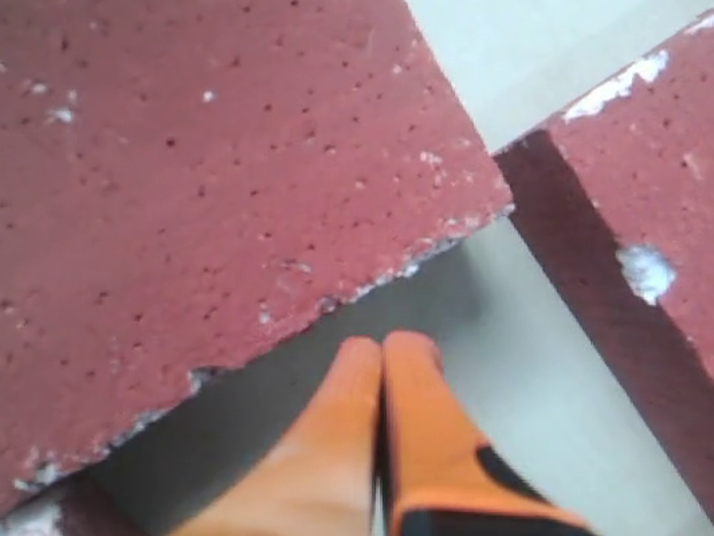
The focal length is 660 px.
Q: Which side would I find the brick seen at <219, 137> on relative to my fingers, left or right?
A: Left
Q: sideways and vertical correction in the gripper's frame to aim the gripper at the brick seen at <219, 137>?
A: Left by 3.3cm and up by 3.9cm
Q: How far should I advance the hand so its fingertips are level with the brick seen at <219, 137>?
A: 2.9cm
